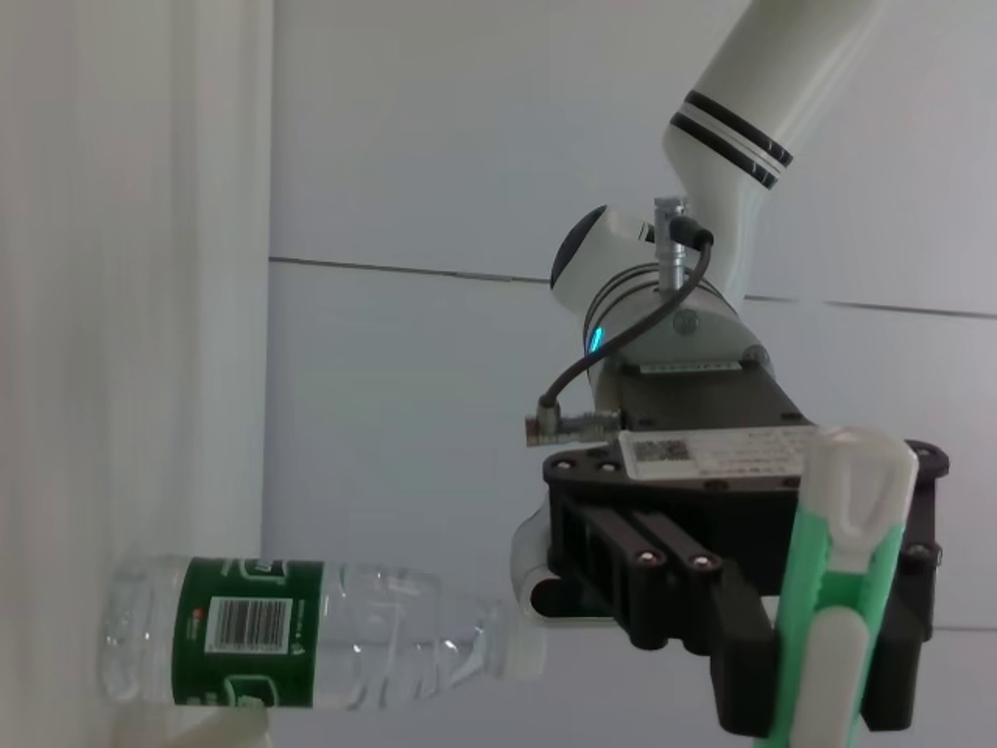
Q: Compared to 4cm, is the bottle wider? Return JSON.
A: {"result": true}
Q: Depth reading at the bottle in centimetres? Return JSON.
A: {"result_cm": 36.7}
